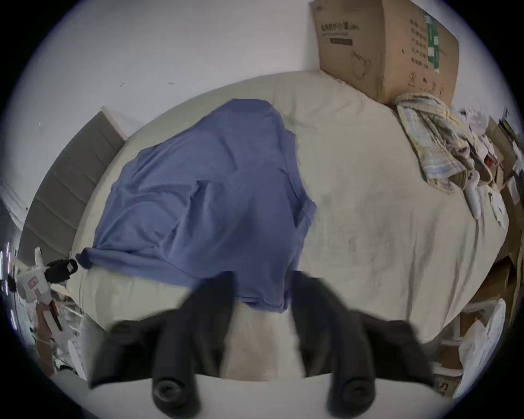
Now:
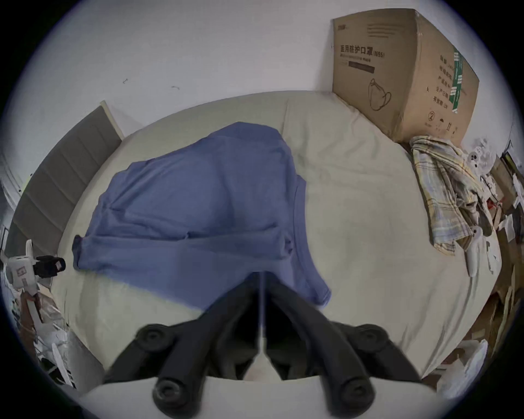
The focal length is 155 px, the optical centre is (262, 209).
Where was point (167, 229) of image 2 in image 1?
[178, 188]
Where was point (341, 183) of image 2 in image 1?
[327, 133]
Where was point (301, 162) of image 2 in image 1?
[291, 122]
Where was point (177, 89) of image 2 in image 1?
[172, 85]
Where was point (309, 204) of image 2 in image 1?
[299, 150]
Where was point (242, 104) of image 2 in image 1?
[235, 89]
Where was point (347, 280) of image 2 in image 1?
[341, 205]
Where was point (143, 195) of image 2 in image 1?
[153, 172]
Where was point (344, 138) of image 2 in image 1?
[329, 102]
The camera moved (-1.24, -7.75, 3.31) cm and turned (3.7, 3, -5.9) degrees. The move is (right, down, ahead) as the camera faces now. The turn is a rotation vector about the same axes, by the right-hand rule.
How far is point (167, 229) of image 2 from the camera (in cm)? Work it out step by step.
Match in image 1: (178, 188)
Lens distortion: too large to triangulate
Estimated depth: about 24.5 cm
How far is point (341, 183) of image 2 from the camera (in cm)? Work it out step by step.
Match in image 1: (327, 133)
Lens distortion: too large to triangulate
Estimated depth: about 27.1 cm
